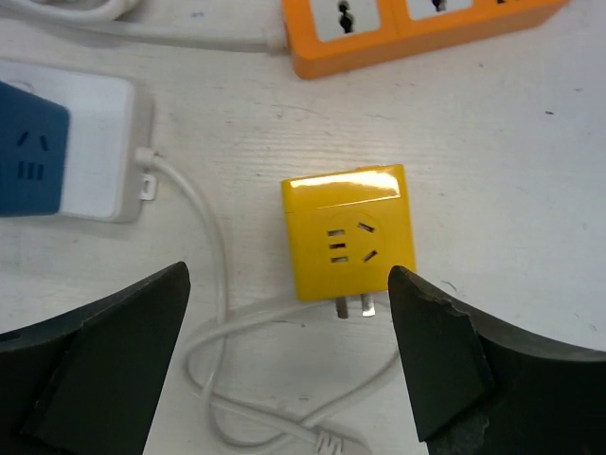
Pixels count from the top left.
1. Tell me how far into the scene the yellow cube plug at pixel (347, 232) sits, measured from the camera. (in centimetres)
17.3
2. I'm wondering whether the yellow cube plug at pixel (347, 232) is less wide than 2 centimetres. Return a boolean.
False
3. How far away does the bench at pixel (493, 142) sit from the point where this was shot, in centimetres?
22.8
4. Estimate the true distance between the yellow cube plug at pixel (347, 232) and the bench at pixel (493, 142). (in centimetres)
12.5
